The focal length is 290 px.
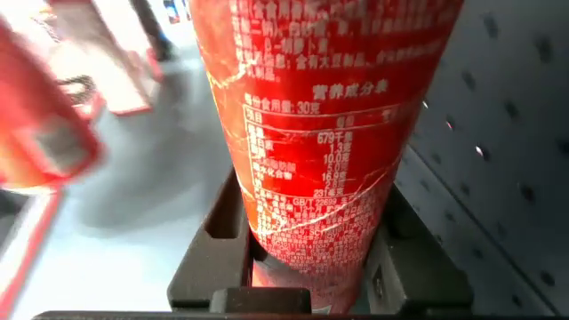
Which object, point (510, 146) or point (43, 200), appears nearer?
point (510, 146)

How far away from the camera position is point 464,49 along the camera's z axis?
14.7 cm

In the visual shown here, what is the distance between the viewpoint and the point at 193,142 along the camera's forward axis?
0.33 metres

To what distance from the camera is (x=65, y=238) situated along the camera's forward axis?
0.25m

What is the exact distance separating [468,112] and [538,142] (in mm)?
36

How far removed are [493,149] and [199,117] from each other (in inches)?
11.97

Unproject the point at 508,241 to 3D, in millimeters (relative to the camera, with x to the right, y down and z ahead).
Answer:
(117, 41, 150)

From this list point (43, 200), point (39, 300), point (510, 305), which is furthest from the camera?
point (43, 200)

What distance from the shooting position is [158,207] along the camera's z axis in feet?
0.87

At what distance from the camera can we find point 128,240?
244 mm

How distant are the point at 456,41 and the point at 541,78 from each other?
0.05 m

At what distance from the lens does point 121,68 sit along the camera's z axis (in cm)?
33.6

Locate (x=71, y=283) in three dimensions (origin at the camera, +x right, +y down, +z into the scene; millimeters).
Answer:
(-161, 92, 222)

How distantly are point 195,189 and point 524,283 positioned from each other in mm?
245

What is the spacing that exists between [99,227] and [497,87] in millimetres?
302

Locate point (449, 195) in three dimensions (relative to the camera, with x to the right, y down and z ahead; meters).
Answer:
(0.105, 0.021, 0.182)

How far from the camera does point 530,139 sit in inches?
4.97

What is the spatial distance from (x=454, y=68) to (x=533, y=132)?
5.2 cm

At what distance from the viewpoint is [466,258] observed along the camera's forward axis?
7.11 inches

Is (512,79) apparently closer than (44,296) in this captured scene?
Yes

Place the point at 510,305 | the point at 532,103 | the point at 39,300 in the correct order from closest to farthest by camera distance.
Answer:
the point at 532,103, the point at 510,305, the point at 39,300

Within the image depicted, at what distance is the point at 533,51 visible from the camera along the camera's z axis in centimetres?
11.6
